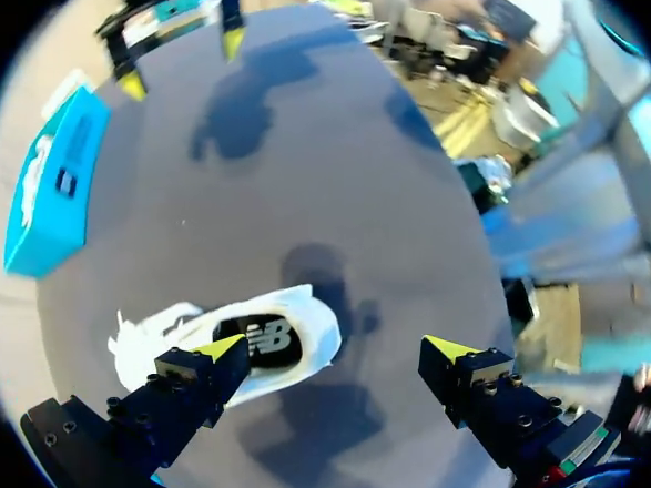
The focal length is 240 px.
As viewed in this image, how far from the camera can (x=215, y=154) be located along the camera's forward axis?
29.6 cm

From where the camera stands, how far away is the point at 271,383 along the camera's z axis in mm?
155

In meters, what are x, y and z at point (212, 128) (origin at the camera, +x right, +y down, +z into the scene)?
(-0.180, -0.184, 0.308)

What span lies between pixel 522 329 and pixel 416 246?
842 mm

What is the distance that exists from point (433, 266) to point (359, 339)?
0.418 ft

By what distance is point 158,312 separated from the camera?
240 millimetres

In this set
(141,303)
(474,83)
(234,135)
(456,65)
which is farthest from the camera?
(474,83)

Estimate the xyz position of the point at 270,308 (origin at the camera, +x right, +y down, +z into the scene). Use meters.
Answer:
(-0.042, 0.049, 0.170)

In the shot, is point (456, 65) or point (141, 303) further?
point (456, 65)

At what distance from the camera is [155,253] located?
0.847ft

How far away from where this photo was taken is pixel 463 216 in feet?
0.95

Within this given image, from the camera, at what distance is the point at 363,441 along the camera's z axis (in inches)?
8.44

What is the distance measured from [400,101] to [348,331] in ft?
1.22

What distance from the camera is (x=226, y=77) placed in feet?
1.12

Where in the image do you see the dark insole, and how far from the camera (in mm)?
(273, 336), 206 mm

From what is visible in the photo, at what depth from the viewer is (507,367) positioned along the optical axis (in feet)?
0.19

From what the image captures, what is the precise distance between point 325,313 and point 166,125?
41.2 cm

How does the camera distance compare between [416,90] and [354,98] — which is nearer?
[354,98]
